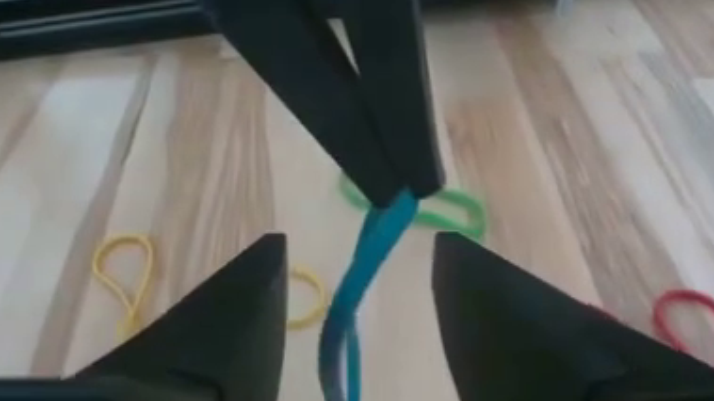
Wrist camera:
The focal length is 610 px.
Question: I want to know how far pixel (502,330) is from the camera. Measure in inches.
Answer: 3.2 inches

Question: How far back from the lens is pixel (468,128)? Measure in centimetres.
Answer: 32.8 centimetres

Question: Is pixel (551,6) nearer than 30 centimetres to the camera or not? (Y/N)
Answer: N

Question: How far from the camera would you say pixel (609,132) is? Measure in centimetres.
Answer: 31.7 centimetres

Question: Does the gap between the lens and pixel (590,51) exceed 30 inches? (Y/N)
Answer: N

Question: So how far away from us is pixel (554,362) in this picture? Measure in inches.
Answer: 2.7 inches

